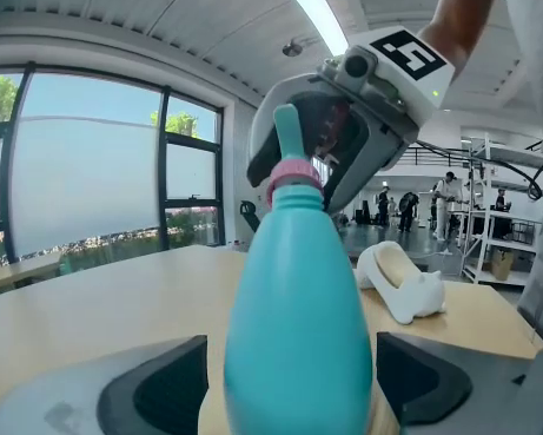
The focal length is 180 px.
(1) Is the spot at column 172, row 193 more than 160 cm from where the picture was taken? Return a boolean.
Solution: True
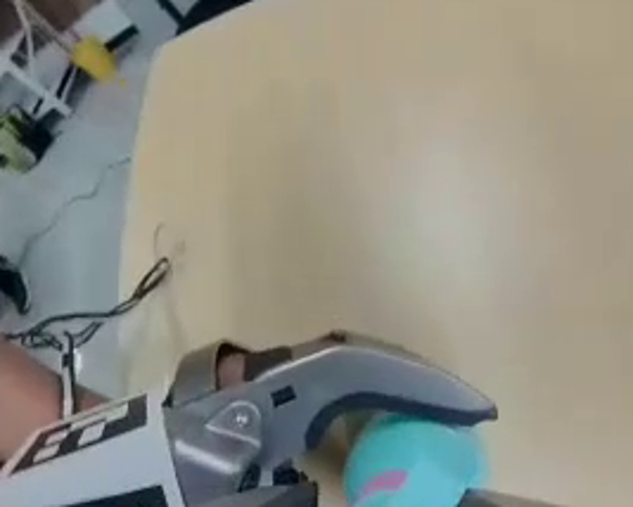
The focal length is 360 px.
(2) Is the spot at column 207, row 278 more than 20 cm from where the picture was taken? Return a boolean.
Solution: True
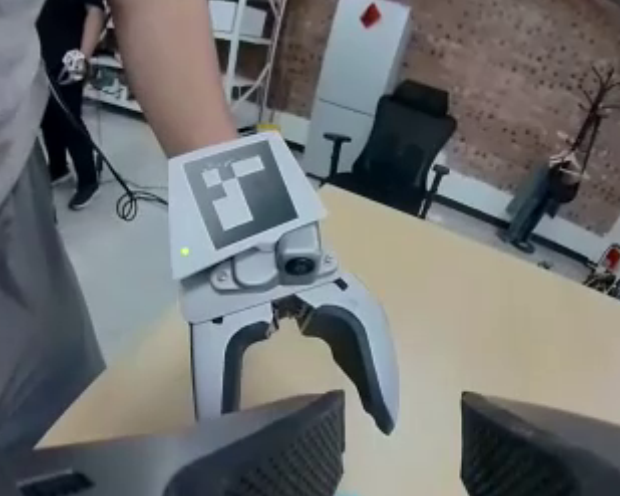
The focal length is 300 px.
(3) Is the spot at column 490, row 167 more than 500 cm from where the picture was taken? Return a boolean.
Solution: False
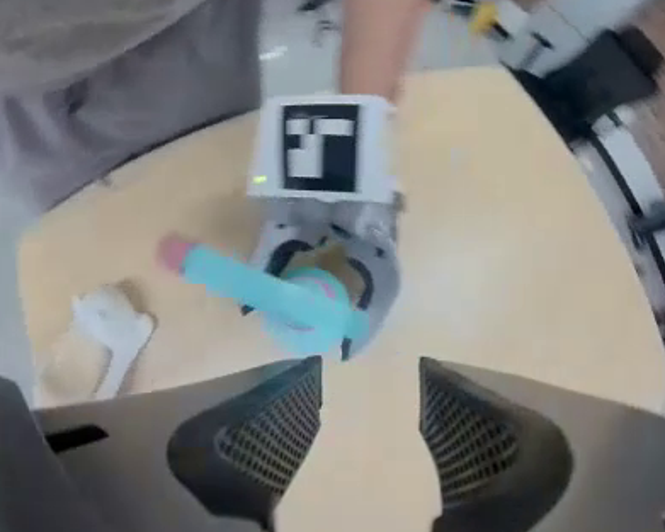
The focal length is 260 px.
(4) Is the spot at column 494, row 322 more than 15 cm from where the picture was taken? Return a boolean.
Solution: True
